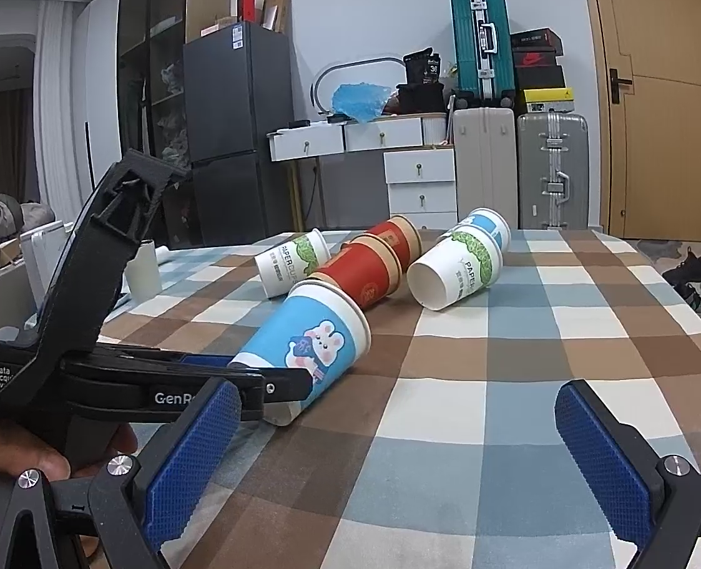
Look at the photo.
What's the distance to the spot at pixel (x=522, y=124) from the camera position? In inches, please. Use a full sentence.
The spot at pixel (x=522, y=124) is at a depth of 60.9 inches.
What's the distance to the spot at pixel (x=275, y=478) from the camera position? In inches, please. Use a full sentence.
The spot at pixel (x=275, y=478) is at a depth of 7.7 inches.
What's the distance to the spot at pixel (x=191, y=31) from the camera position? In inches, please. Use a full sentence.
The spot at pixel (x=191, y=31) is at a depth of 77.4 inches.
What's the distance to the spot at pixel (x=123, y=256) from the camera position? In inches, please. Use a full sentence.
The spot at pixel (x=123, y=256) is at a depth of 5.2 inches.
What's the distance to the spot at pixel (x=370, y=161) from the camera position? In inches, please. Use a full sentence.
The spot at pixel (x=370, y=161) is at a depth of 89.2 inches.
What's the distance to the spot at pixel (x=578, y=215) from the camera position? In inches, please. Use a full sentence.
The spot at pixel (x=578, y=215) is at a depth of 61.9 inches.
